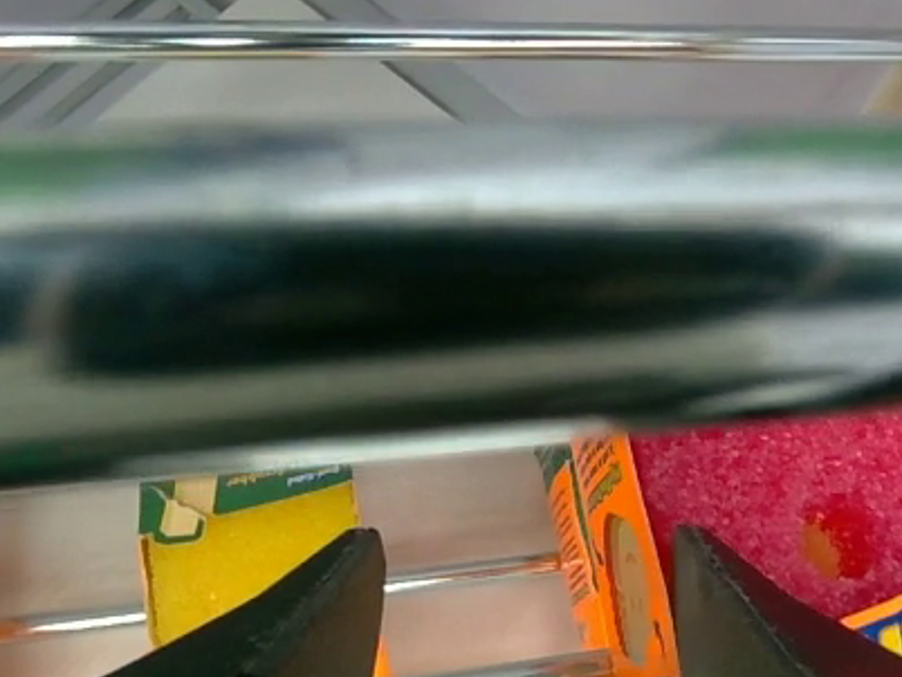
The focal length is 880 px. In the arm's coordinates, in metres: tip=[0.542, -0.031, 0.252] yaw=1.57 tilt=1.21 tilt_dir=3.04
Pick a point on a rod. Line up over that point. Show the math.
Rod: pixel (445, 43)
Where the gripper would land: (400, 656)
Gap right in the picture: about -0.010 m, after correcting for the viewing angle (in raw pixels, the point is right of the landing spot)
Gap up in the picture: about 0.151 m
Picture right, in the arm's axes = (cos(yaw), sin(yaw)) = (cos(1.57), sin(1.57)) = (0.001, 1.000)
Picture up, in the arm's axes = (-sin(yaw), cos(yaw)) = (-1.000, 0.001)
Move = gap right * picture right + gap up * picture up = -0.010 * (0.001, 1.000) + 0.151 * (-1.000, 0.001) = (-0.151, -0.010) m
New position = tip + move = (0.542, -0.031) + (-0.151, -0.010) = (0.391, -0.041) m
Distance to move = sqrt((-0.151)^2 + (-0.010)^2) = 0.151 m
Lined up before moving (within 0.02 m)? 0.151 >= 0.02, so no
